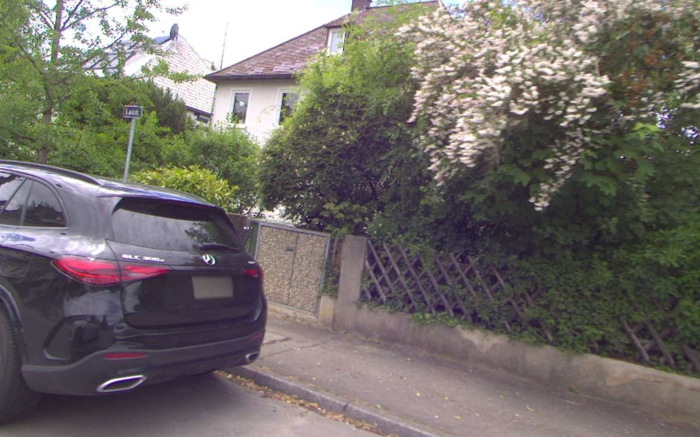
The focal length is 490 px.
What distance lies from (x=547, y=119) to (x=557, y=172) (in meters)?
0.50

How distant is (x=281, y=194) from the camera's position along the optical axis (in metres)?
6.97

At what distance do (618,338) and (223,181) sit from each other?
8.19 meters

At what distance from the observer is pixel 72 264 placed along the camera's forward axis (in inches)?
120

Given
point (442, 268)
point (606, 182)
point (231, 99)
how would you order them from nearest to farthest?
1. point (606, 182)
2. point (442, 268)
3. point (231, 99)

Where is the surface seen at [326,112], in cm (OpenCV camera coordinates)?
(-30, -134, 650)

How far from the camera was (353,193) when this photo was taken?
279 inches

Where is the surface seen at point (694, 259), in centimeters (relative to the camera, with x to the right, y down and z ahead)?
(309, 35, 430)

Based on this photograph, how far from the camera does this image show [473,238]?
628cm

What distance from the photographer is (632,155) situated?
155 inches

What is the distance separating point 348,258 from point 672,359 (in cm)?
363

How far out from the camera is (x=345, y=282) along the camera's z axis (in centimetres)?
630

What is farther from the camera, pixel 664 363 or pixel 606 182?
pixel 664 363

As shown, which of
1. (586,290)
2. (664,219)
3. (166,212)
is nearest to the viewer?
(166,212)

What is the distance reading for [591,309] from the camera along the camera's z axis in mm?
4781

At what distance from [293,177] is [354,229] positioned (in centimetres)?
108

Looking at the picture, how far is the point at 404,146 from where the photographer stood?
623cm

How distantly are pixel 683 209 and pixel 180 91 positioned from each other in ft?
92.4

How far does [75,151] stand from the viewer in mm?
10120

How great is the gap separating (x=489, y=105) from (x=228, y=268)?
2289 mm

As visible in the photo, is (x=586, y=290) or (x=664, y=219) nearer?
(x=664, y=219)

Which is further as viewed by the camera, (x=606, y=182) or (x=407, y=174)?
(x=407, y=174)

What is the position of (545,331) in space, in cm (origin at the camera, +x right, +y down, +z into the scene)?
(206, 115, 509)
